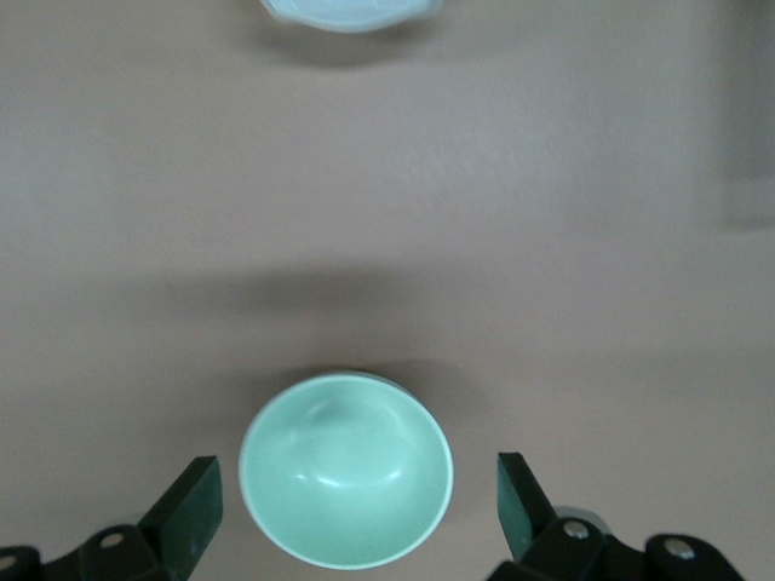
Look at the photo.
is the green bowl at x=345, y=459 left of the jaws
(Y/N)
Y.
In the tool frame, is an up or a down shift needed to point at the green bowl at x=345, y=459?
Down.
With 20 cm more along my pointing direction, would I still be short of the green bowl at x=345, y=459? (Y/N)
N.
